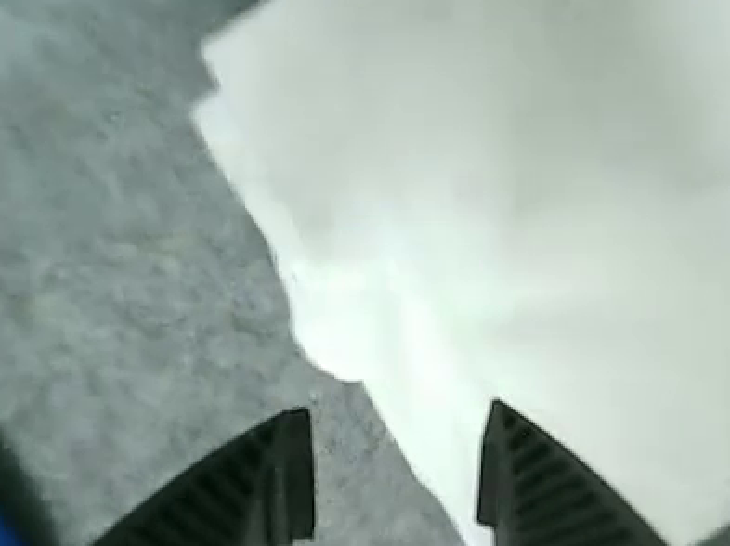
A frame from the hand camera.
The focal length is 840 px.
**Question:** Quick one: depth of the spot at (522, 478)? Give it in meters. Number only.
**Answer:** 0.111

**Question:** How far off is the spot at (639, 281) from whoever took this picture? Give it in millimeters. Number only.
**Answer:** 192

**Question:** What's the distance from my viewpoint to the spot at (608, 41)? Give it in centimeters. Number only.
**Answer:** 17.9

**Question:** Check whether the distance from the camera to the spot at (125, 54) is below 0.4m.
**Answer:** yes

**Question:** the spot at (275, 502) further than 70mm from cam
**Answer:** yes

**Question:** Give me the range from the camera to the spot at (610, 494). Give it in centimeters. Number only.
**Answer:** 10.6

